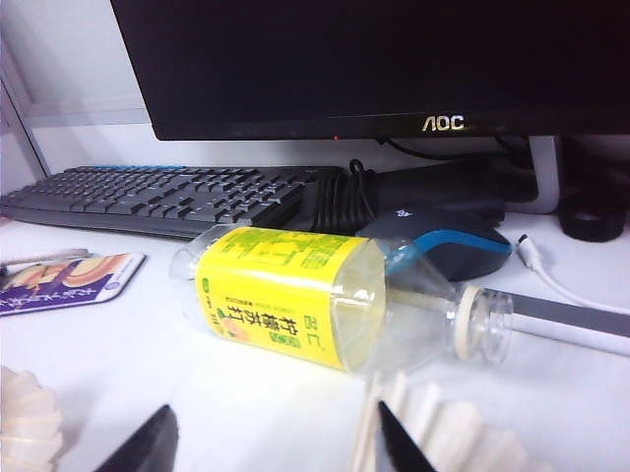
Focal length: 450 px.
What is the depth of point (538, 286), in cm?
25.4
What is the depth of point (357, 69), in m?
0.267
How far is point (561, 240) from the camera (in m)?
0.290
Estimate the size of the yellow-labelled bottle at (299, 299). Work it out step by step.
True size ≈ 17.4 cm
Endpoints: (173, 285), (508, 322)
Apparent size = √((508 − 173)² + (322 − 285)²) = 337 px
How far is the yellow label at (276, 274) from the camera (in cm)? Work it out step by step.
True size ≈ 6.1 cm
Endpoints: (264, 346), (285, 231)
Apparent size = √((285 − 264)² + (346 − 231)²) = 117 px
Distance from the camera = focal length × true size ÷ apparent size = 450 × 6.1 ÷ 117 = 23.5 cm
